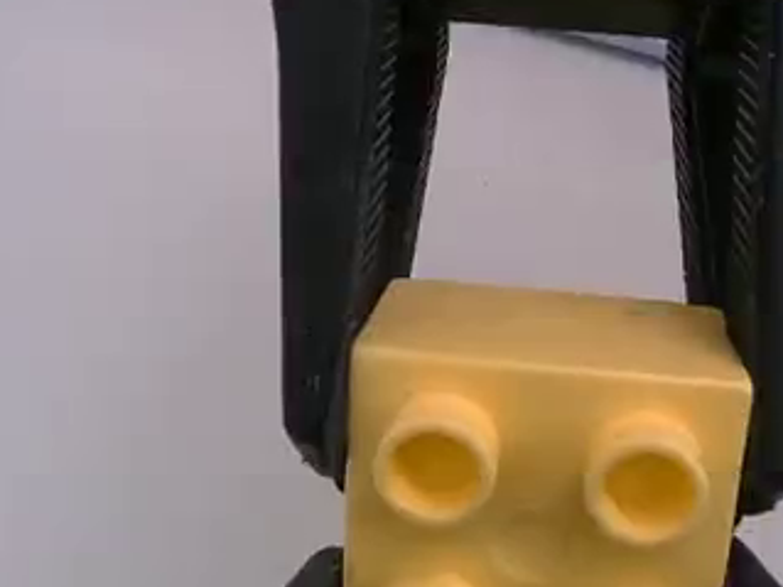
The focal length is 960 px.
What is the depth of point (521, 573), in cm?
8.0
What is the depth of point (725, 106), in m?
0.115
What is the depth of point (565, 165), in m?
0.444
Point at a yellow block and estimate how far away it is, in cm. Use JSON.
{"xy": [546, 440], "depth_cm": 7.7}
